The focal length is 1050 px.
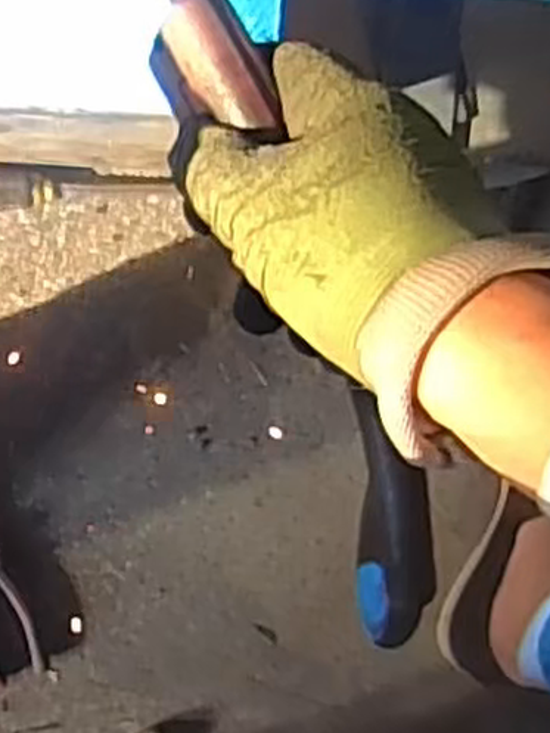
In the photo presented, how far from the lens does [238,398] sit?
30.14 inches

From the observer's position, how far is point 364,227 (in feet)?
1.049

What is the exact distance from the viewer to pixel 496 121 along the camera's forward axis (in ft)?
2.082

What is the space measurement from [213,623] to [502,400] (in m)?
0.521

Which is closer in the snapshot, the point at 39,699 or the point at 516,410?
the point at 516,410

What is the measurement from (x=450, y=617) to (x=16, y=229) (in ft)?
1.420

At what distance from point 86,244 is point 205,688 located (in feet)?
1.132

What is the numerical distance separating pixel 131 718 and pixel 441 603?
253 millimetres

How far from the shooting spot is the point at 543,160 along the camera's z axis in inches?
25.39

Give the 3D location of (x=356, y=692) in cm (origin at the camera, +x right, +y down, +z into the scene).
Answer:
(6.1, 25.1, 80.5)

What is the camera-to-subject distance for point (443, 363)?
0.316 metres

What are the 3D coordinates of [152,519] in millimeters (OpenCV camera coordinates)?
(-91, 114, 766)

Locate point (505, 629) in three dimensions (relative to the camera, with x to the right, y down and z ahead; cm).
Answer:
(15.4, 17.8, 72.0)

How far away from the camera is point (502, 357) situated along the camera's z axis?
1.006 feet

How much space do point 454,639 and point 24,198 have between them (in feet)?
1.494

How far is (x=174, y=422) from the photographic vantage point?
0.762 m

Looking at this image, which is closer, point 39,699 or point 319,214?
point 319,214

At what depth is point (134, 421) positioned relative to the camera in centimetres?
75.7

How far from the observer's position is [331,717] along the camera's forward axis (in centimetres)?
80.4

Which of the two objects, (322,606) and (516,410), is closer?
(516,410)

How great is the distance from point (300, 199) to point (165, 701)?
0.556m
